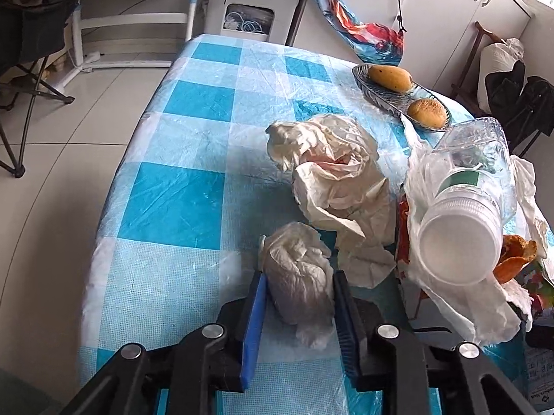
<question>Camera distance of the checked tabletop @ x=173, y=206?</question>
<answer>approx. 13.9 centimeters</answer>
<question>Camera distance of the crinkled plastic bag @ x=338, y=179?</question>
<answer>approx. 13.6 centimeters</answer>
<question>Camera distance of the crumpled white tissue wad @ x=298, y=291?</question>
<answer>approx. 11.3 centimeters</answer>
